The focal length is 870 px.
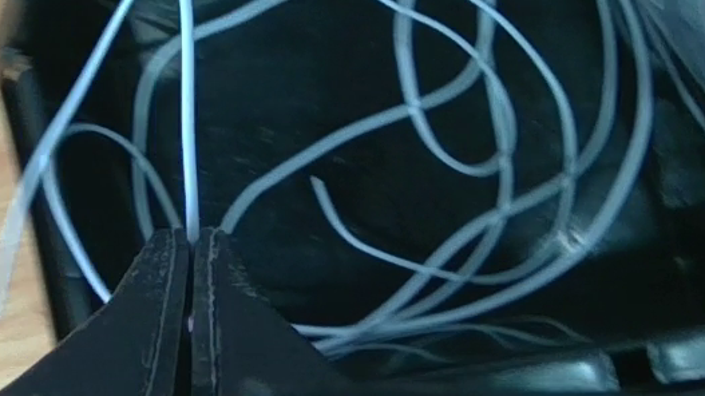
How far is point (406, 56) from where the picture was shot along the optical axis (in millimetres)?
252

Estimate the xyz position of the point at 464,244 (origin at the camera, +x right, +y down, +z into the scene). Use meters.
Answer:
(0.029, 0.012, 0.249)

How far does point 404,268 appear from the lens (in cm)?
25.3

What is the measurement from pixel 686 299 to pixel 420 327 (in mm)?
67

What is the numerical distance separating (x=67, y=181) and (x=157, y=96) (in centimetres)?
4.7

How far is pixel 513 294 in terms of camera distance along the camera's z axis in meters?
0.243

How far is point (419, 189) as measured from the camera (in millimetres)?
252

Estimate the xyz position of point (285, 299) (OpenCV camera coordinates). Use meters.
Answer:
(-0.021, 0.030, 0.259)

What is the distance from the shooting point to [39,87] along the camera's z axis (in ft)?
0.747

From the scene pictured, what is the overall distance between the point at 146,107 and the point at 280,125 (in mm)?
42

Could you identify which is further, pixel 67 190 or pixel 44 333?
pixel 44 333

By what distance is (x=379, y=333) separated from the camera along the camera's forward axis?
0.251 m

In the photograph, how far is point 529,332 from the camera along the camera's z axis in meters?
0.243

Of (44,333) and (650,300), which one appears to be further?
(44,333)

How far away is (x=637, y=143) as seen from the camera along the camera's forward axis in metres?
0.242

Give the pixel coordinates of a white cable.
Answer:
(189, 74)

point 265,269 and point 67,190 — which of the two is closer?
point 67,190
